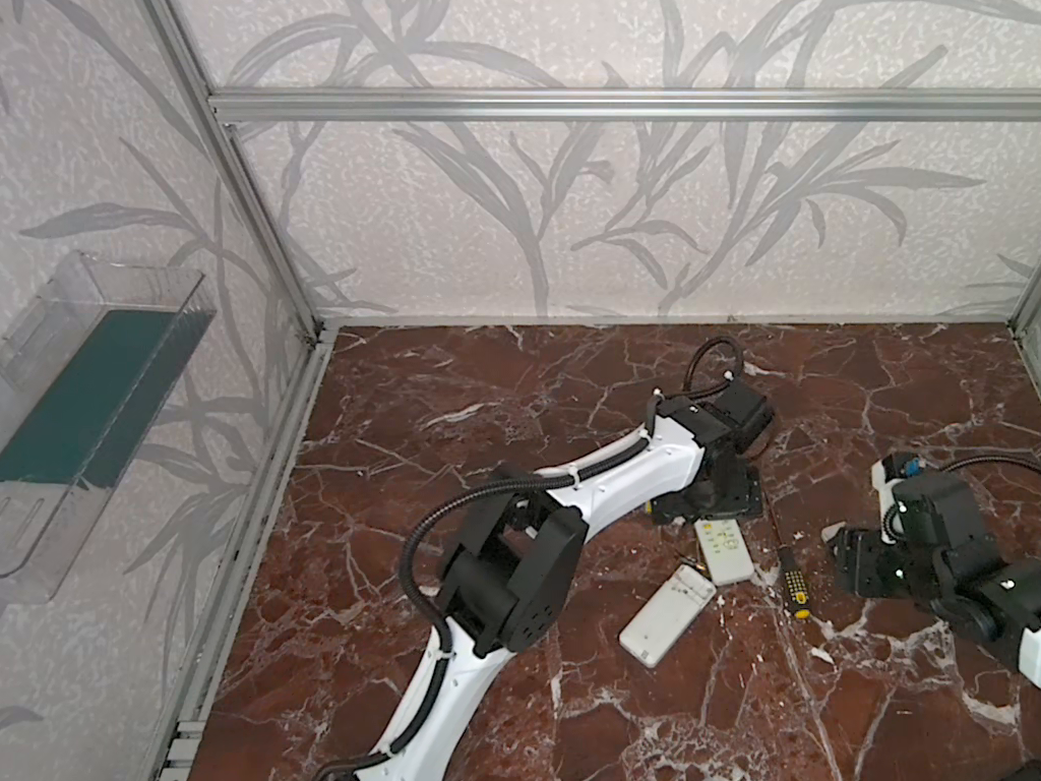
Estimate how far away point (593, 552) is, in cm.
98.4
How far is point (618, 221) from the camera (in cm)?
114.6
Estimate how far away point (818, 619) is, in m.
0.923
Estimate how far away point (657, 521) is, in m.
0.926
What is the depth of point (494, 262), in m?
1.199
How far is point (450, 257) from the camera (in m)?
1.193
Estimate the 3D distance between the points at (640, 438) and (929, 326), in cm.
77.6
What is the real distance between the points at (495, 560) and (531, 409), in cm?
54.8
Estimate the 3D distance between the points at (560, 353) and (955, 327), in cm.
65.9
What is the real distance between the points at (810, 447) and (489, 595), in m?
0.630
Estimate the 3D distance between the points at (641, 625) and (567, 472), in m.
0.378
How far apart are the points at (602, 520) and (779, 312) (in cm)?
75.9
